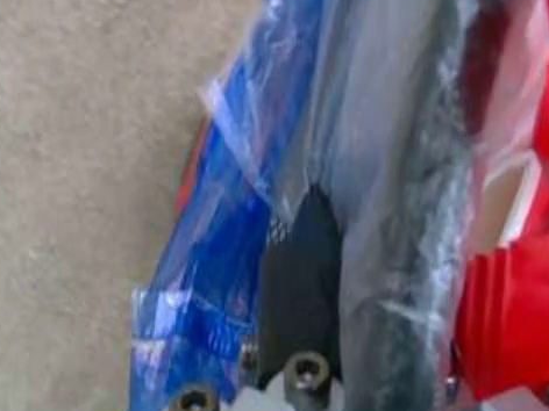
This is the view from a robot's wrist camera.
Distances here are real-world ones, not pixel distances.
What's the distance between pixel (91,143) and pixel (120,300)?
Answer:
Around 6 centimetres
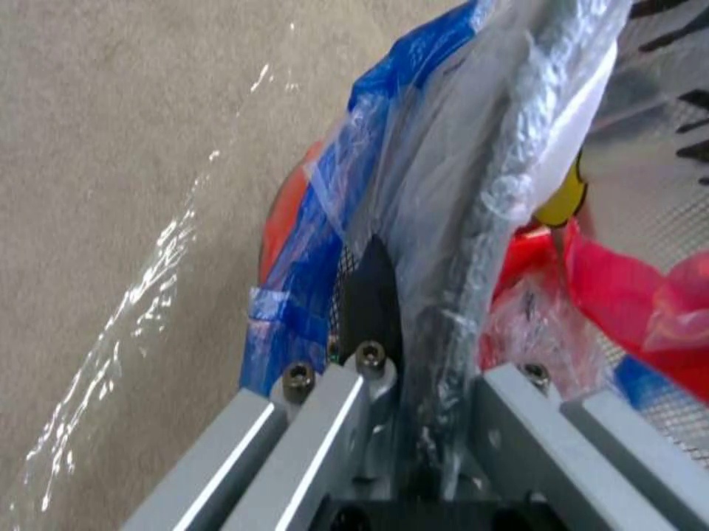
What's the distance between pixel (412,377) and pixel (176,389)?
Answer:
Around 33 centimetres
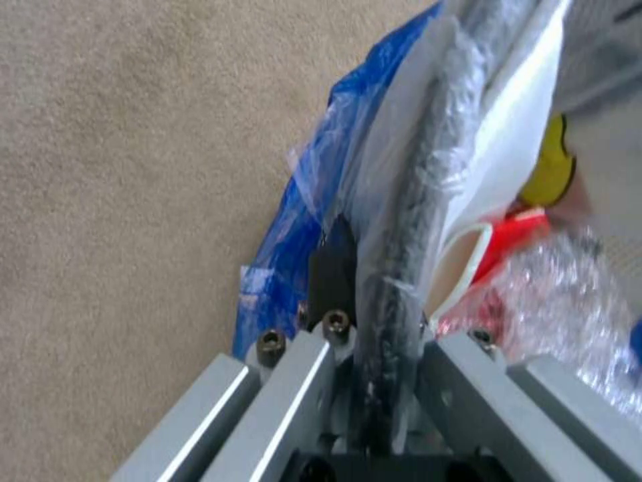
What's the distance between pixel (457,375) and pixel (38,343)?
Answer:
Around 34 centimetres
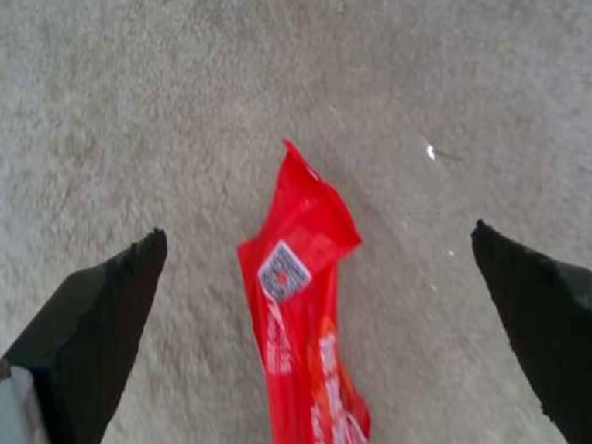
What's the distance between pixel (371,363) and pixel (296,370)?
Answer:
Around 5 centimetres
